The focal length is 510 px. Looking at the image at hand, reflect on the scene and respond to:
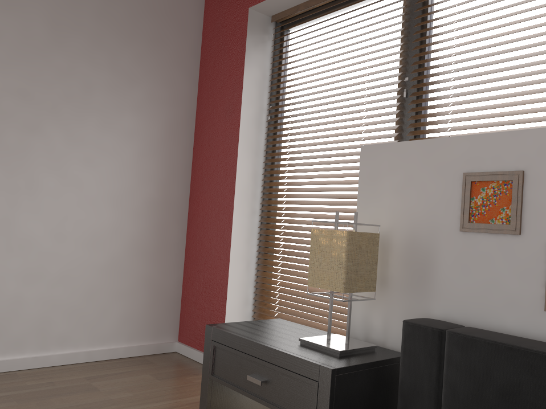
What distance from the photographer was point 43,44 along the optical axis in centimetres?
270

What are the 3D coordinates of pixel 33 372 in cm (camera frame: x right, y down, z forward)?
(-124, 87, 261)

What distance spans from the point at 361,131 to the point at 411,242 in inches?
30.6

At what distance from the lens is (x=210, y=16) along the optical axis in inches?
129

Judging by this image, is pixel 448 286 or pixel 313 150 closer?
pixel 448 286

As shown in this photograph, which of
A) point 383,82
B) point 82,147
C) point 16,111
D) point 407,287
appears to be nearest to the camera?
point 407,287

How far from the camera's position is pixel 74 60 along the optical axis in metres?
2.81

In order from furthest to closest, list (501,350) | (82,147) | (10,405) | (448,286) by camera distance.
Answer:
(82,147)
(10,405)
(448,286)
(501,350)

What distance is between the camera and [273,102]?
2978 millimetres

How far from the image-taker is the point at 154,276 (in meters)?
3.14

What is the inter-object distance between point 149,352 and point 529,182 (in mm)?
2393

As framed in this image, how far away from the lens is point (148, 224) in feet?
10.2

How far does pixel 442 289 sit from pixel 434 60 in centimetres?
101

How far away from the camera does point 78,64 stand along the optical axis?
9.27 ft

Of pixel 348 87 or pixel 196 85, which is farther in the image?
pixel 196 85

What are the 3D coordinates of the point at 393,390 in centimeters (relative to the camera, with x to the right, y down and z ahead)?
(41, 64, 172)

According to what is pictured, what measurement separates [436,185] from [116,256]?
1944 millimetres

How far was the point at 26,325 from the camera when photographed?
2664 millimetres

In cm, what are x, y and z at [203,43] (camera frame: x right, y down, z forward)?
(-45, -105, 331)

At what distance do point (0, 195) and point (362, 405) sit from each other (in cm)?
205

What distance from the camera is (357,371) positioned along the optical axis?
1596mm

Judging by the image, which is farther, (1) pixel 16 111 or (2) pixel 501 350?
(1) pixel 16 111

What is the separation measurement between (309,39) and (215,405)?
192 centimetres
